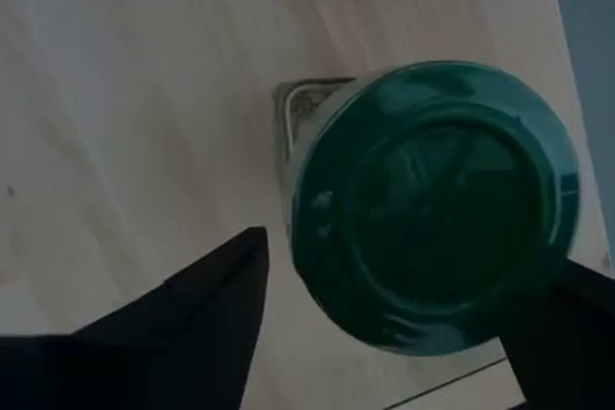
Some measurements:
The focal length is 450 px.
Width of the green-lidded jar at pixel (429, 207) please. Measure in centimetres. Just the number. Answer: 4.5
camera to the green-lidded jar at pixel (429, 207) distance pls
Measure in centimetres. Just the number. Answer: 6.7
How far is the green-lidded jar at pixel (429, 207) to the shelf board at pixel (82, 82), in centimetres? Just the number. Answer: 13.3
